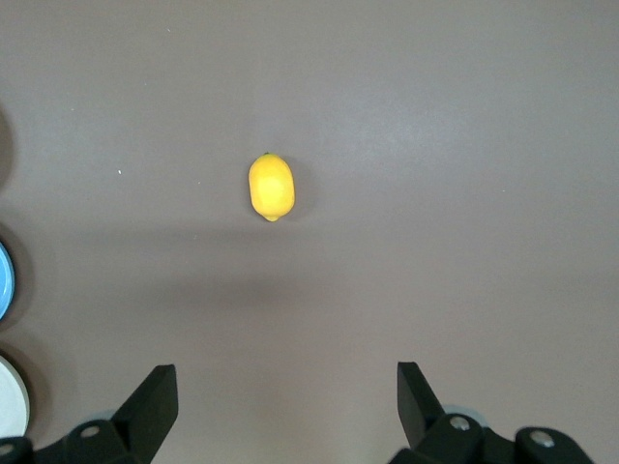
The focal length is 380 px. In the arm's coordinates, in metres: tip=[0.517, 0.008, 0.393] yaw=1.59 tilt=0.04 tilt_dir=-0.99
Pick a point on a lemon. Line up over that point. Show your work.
Lemon: pixel (272, 186)
Where the gripper would land: (311, 236)
Offset right in the image: about -0.049 m
Offset up in the image: about 0.075 m
Image right, in the arm's axes = (cos(yaw), sin(yaw)) = (cos(1.59), sin(1.59)) = (-0.019, 1.000)
Image up, in the arm's axes = (-sin(yaw), cos(yaw)) = (-1.000, -0.019)
Move = offset right * image right + offset up * image up = -0.049 * (-0.019, 1.000) + 0.075 * (-1.000, -0.019) = (-0.074, -0.050) m
New position = tip + move = (0.517, 0.008) + (-0.074, -0.050) = (0.443, -0.042) m
Length of the move = sqrt((-0.074)^2 + (-0.050)^2) = 0.089 m
Lined up before the move (within 0.02 m)? 0.089 >= 0.02, so no
